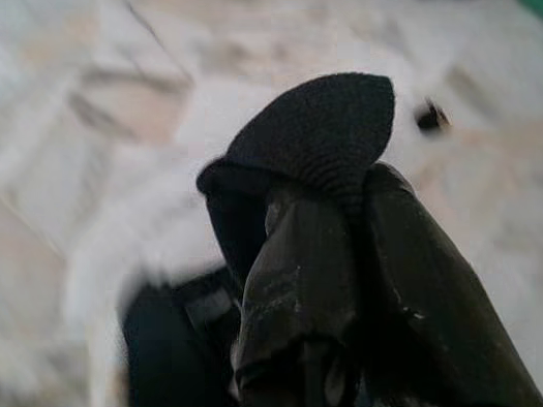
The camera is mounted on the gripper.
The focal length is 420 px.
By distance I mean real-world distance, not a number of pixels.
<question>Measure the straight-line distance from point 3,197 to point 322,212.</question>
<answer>98.4 centimeters</answer>
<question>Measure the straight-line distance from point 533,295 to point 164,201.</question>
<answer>75.3 centimeters</answer>
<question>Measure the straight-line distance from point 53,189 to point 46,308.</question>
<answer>24.8 centimeters</answer>
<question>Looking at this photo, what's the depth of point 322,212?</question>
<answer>6.9 centimeters</answer>
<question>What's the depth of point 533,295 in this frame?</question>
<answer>80.7 centimeters</answer>
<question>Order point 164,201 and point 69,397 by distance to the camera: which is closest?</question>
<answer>Point 69,397</answer>
